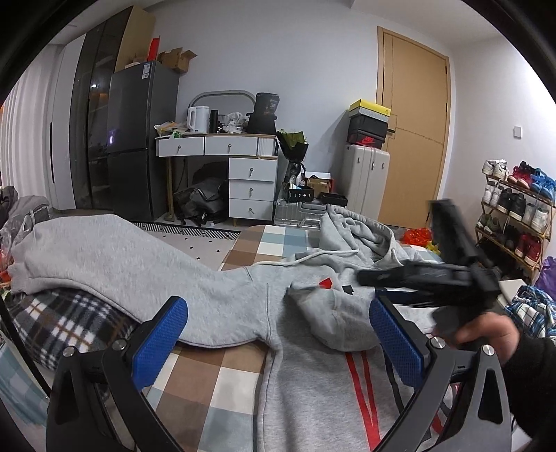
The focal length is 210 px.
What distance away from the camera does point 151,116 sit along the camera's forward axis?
1031 mm

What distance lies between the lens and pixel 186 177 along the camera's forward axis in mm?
1490

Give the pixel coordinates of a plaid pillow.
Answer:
[66, 323]

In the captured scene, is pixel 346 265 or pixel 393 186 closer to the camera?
pixel 346 265

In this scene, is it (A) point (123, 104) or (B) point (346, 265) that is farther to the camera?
(A) point (123, 104)

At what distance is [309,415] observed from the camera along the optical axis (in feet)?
0.41

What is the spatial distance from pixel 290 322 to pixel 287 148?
1.18 m

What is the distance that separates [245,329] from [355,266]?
0.24 metres

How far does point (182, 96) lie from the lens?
1.25 meters

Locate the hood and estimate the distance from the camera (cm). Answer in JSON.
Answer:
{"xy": [361, 229], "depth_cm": 50.0}

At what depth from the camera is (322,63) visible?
3.742ft

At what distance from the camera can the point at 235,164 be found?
3.895ft

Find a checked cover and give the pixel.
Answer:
[215, 379]

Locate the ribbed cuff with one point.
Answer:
(17, 275)

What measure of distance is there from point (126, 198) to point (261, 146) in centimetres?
102.4

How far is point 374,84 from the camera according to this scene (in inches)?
46.32

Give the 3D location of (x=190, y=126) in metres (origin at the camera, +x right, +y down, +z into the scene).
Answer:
(-0.525, -0.661, 1.078)

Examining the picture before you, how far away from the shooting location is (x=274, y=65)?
116.2 cm

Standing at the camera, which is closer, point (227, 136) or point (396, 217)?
point (227, 136)

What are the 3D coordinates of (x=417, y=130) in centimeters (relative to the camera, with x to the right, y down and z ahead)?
(108.9, -83.2, 125.2)

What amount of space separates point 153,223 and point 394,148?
6.017 ft

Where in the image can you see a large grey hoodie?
(215, 306)
